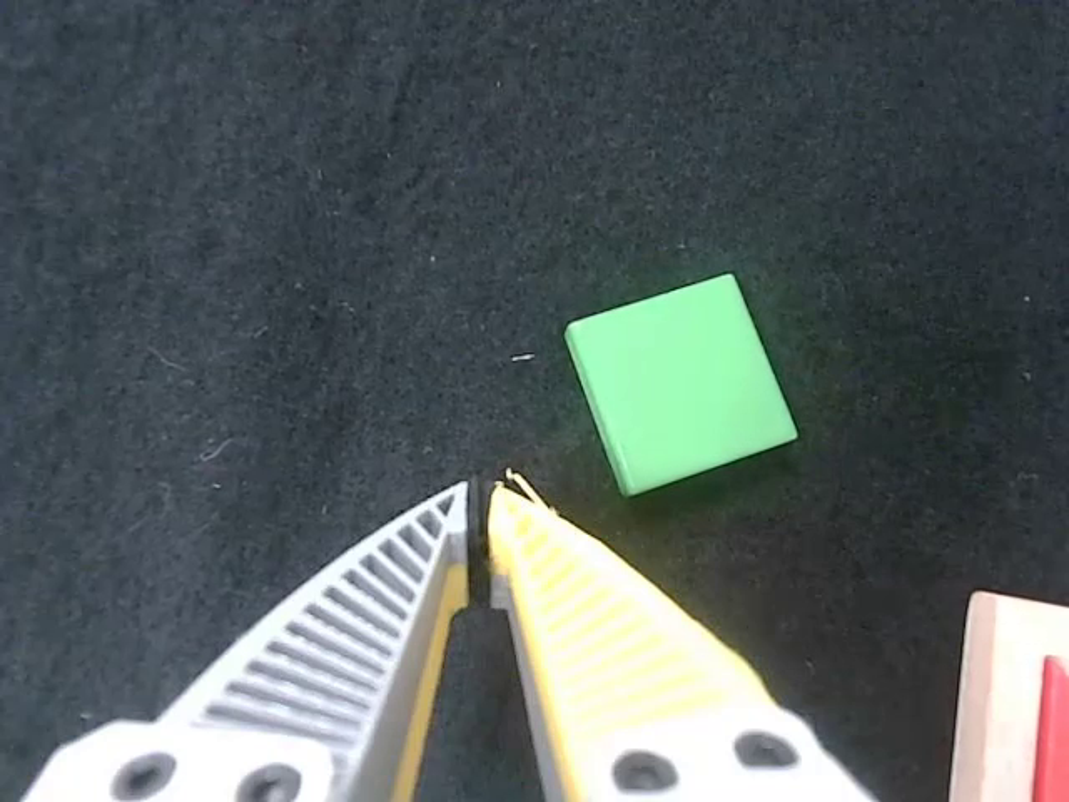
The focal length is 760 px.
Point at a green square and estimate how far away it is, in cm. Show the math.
Pixel: (680, 381)
Endpoints: (592, 413), (765, 352)
Apparent span = sqrt((765 - 592)^2 + (413 - 352)^2) = 183 px
Physical span: about 3.5 cm
Depth = focal length * physical span / apparent span = 760 * 3.5 / 183 = 14.5 cm
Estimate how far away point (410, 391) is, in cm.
15.1
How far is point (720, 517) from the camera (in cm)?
15.0
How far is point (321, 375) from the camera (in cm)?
15.0
